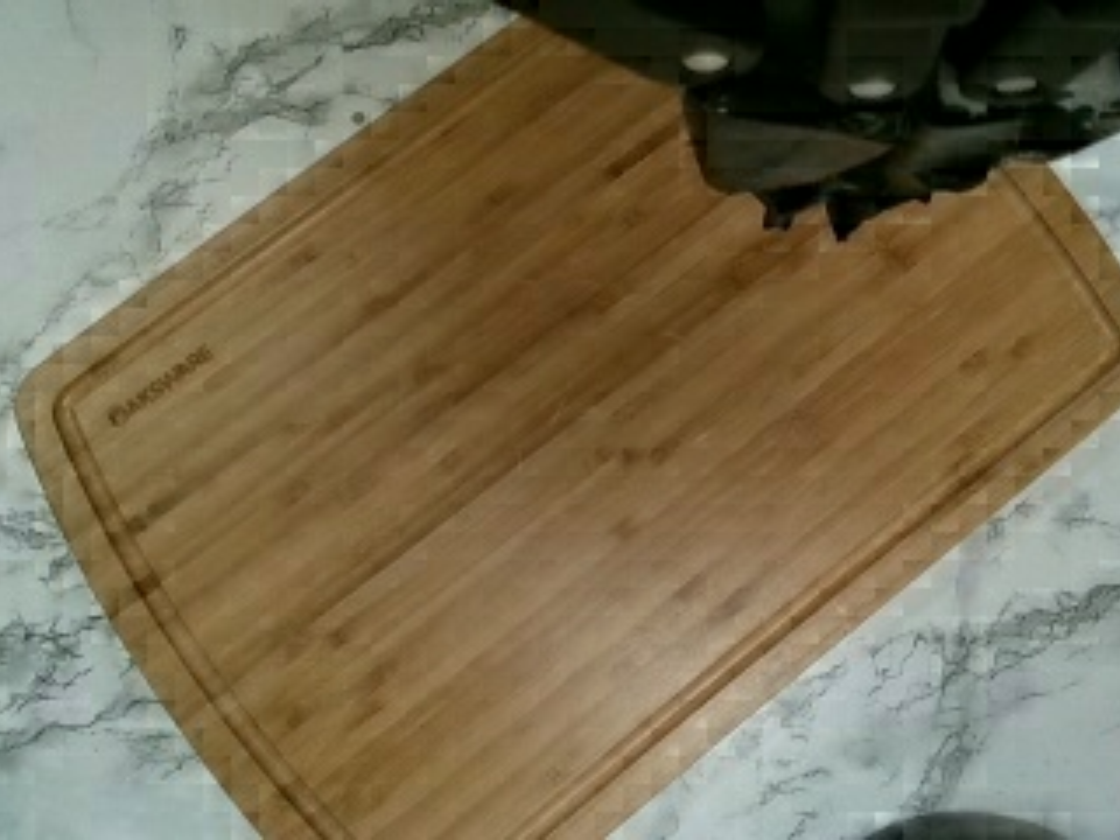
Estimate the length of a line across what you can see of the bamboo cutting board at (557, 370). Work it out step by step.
True size ≈ 29.6 cm
Endpoints: (372, 124), (790, 681)
Apparent size = √((790 − 372)² + (681 − 124)²) = 696 px
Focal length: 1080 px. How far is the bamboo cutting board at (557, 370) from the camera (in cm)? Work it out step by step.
Distance from the camera = focal length × true size ÷ apparent size = 1080 × 29.6 ÷ 696 = 45.9 cm
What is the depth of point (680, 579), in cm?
43.4
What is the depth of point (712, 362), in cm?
45.0
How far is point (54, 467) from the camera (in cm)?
45.3
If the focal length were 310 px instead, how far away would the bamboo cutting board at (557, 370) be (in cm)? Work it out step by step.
Distance from the camera = focal length × true size ÷ apparent size = 310 × 29.6 ÷ 696 = 13.2 cm
